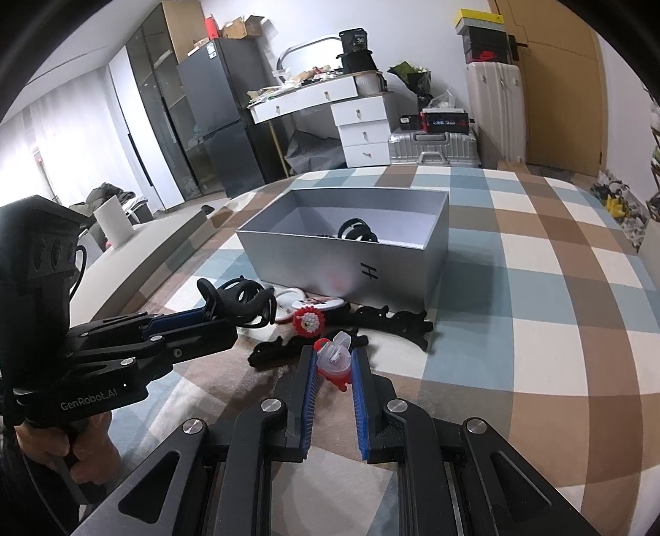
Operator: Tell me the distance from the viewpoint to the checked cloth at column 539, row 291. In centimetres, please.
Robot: The checked cloth at column 539, row 291 lies at roughly 17.1 centimetres from the camera.
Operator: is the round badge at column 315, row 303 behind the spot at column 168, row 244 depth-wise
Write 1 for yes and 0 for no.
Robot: 0
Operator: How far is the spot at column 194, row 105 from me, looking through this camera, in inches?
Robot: The estimated depth of the spot at column 194, row 105 from the camera is 63.8 inches.
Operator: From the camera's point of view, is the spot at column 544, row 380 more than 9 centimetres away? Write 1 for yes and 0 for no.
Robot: 1
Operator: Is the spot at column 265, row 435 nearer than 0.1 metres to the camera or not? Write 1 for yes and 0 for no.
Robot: 1
